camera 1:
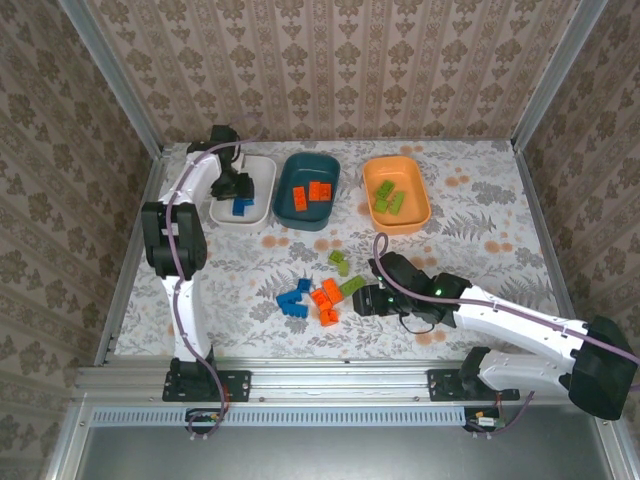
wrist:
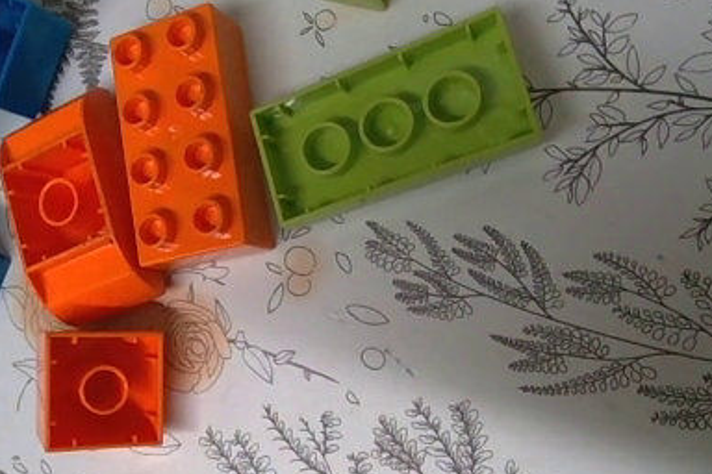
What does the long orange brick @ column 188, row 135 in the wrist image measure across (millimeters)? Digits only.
35

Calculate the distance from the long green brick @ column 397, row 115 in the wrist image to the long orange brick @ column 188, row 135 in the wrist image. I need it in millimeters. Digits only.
53

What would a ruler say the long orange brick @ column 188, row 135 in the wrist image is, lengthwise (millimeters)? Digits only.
61

